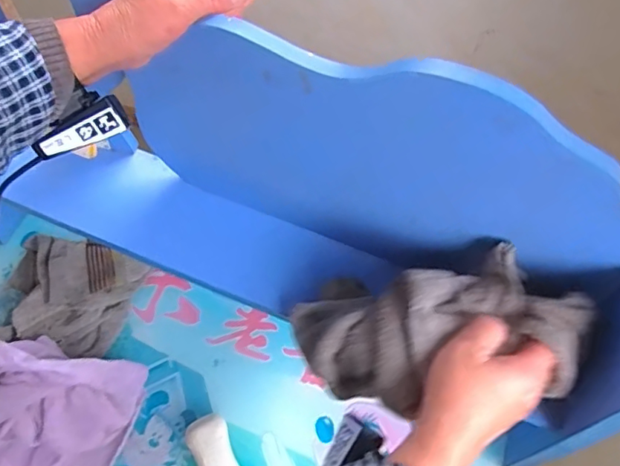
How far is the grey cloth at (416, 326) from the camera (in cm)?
42.1
